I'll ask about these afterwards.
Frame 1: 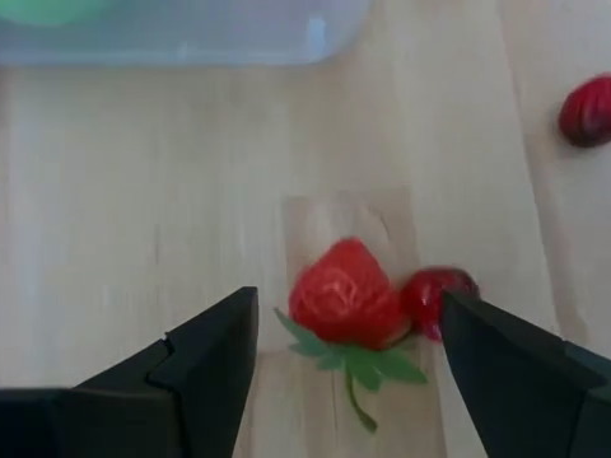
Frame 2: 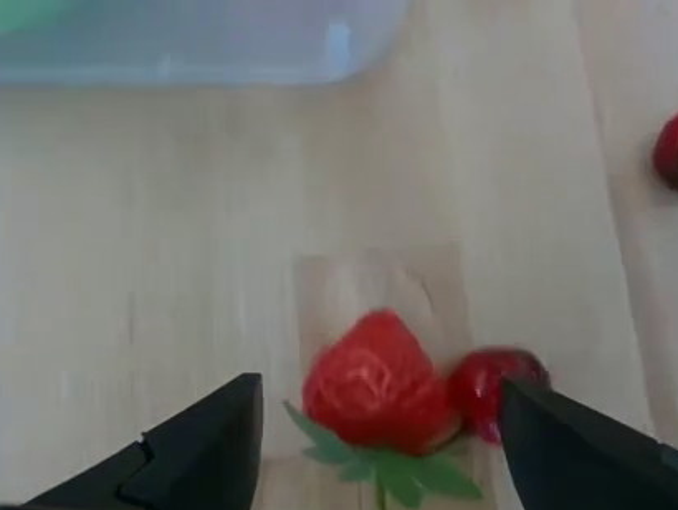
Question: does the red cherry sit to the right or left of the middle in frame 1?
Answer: right

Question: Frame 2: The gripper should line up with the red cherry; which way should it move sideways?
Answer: right

